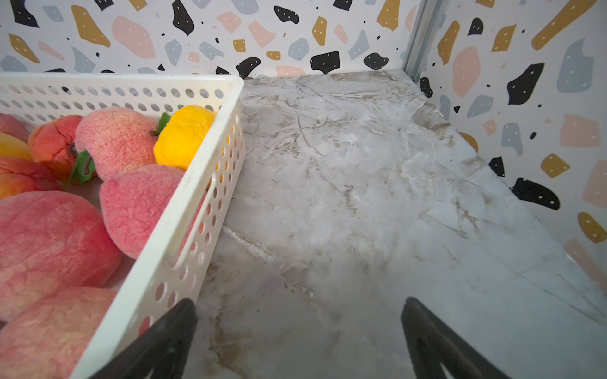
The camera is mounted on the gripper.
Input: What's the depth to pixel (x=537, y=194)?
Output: The depth is 240 mm.
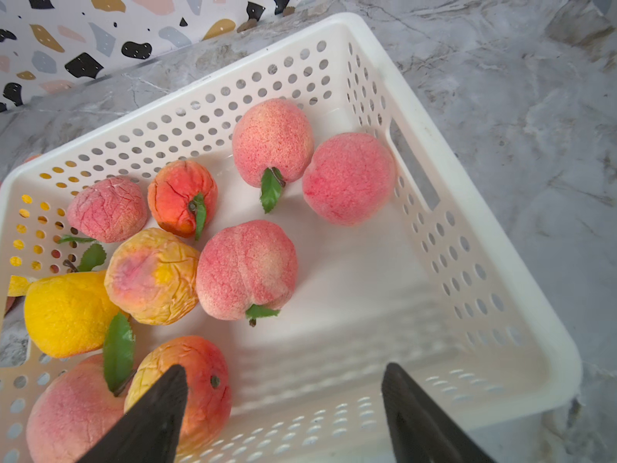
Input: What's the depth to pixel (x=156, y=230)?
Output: The depth is 198 mm.
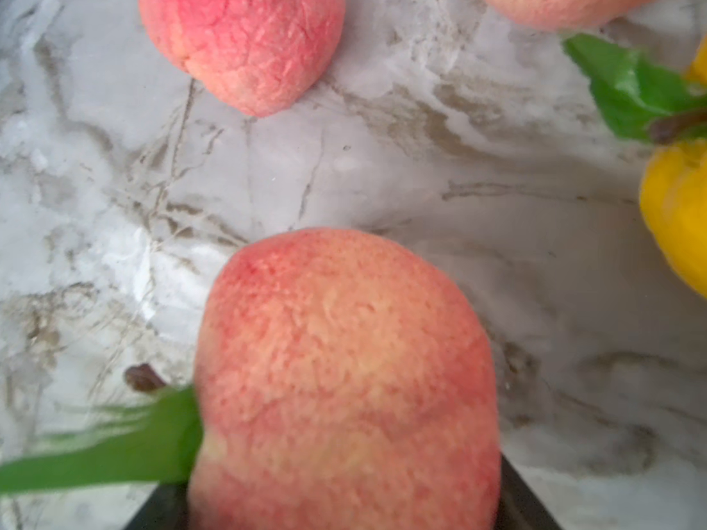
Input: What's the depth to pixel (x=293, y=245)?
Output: The depth is 79 mm.
